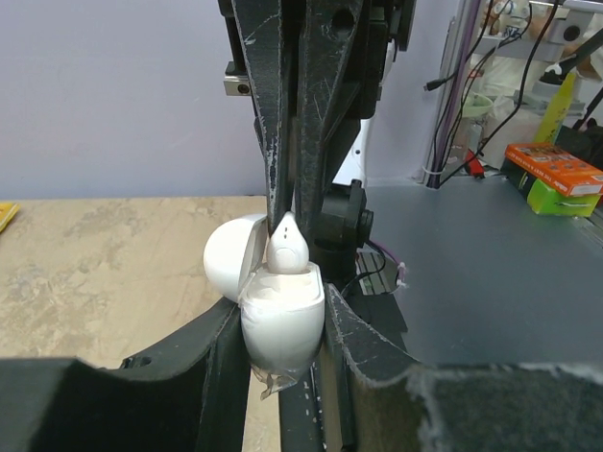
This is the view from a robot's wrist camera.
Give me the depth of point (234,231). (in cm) approx. 11.4 cm
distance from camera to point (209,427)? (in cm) approx. 6.8 cm
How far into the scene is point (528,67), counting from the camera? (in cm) approx. 68.1 cm
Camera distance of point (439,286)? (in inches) approx. 20.7 in
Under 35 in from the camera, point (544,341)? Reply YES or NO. YES
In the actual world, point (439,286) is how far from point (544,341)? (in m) approx. 0.141 m
